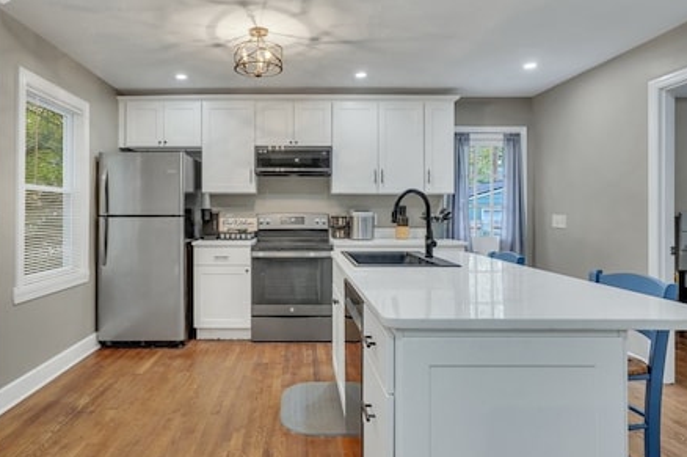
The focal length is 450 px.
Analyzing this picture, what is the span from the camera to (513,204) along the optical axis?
16.6 feet

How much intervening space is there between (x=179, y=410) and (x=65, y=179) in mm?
2079

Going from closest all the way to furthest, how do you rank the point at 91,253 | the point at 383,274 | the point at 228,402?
the point at 383,274 < the point at 228,402 < the point at 91,253

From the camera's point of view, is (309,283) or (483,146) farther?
(483,146)

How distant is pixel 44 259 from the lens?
3068mm

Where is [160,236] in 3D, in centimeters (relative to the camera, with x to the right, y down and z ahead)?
(-161, 7, 377)

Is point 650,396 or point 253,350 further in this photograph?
point 253,350

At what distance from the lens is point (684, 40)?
3123 mm

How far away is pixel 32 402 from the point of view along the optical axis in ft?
8.72

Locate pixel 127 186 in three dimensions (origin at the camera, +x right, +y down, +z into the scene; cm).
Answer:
(-189, -37, 370)

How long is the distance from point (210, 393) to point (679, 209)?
4.94 m

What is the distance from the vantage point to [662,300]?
4.92ft

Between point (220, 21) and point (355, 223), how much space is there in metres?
2.38

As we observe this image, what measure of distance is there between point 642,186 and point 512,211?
1.55 m

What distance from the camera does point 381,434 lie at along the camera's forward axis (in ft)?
4.41

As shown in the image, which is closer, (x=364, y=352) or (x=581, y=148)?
(x=364, y=352)

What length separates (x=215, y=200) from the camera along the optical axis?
463cm

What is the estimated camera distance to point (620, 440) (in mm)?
1295

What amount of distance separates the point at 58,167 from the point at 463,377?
11.0 ft

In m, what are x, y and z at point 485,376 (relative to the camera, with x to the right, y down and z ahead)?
(0.37, 0.39, 1.27)

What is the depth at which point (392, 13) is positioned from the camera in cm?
269

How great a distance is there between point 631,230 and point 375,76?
2.35 meters

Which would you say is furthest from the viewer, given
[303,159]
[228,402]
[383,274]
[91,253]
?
[303,159]
